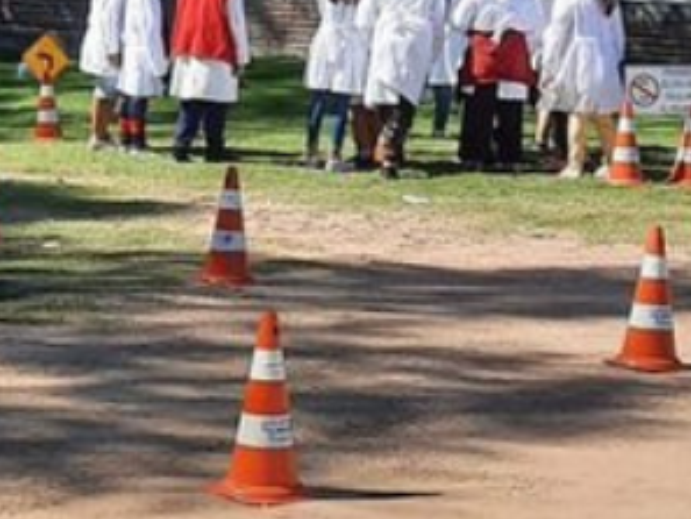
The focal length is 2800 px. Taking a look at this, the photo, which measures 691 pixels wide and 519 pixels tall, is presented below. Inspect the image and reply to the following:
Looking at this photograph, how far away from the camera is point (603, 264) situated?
16226 mm

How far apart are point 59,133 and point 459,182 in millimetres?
5350

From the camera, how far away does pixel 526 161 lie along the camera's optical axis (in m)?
22.5

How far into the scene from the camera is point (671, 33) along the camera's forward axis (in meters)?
33.7

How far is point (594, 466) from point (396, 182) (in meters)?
10.6

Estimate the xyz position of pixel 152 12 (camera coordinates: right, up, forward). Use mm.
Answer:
(-1533, 1957, 22151)

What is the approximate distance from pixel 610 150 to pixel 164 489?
1208 centimetres

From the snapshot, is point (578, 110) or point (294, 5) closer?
point (578, 110)

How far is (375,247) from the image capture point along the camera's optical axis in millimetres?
16917

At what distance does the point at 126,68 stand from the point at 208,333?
953 cm

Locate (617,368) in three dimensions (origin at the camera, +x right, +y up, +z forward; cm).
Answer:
(120, -48, 1242)

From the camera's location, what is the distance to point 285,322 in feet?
44.6

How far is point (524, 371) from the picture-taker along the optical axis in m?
12.4

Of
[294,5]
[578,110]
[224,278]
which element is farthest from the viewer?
[294,5]

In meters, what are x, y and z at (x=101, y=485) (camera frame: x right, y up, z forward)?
(-0.86, -0.79, 9.85)

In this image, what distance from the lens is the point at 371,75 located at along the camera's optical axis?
20.8m

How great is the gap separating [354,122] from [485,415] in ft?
34.3

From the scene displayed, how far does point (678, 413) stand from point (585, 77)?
378 inches

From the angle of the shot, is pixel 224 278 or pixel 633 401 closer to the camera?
pixel 633 401

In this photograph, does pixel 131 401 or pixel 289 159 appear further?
pixel 289 159

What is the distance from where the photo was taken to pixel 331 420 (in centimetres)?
1113

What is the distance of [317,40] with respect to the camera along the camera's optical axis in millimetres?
21590

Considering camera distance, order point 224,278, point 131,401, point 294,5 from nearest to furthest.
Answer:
1. point 131,401
2. point 224,278
3. point 294,5
